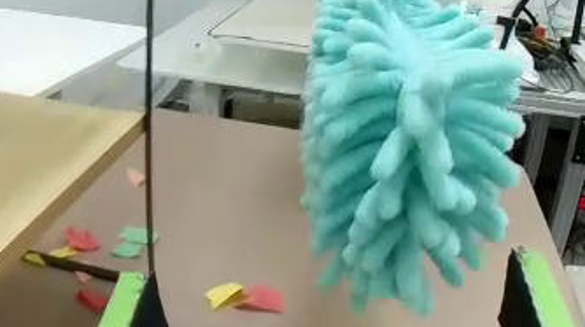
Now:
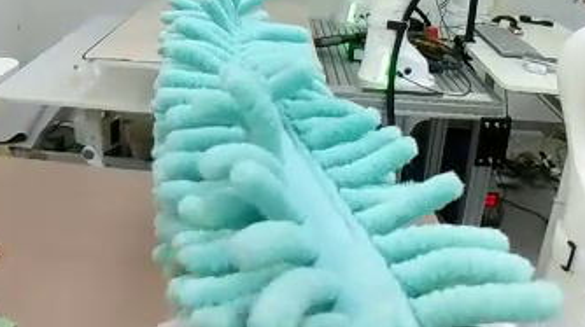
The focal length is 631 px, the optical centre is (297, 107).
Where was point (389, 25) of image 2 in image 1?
[498, 20]
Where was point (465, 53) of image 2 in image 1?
[569, 54]
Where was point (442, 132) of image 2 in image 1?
[543, 130]
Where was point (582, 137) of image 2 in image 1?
out of view
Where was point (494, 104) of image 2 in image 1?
out of view
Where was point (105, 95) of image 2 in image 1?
[225, 71]
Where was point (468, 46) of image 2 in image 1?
[573, 48]
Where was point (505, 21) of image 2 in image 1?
out of view
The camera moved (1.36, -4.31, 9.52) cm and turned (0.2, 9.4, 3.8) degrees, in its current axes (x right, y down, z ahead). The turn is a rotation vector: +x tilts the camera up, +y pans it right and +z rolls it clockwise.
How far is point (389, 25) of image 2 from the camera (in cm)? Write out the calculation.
Same point in image 1: (498, 20)
Lens distortion: too large to triangulate
Estimated depth ≈ 166.3 cm
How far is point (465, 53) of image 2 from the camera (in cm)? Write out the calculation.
Same point in image 1: (569, 54)
Lens distortion: too large to triangulate
Estimated depth ≈ 205.4 cm
